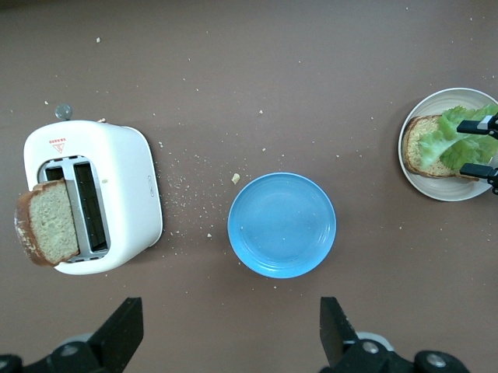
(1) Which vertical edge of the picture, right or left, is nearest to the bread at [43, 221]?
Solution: left
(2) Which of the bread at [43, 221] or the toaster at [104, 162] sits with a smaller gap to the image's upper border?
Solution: the toaster
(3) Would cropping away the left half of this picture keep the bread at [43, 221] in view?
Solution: no
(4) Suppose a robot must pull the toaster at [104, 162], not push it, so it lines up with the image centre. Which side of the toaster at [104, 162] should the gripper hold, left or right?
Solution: right
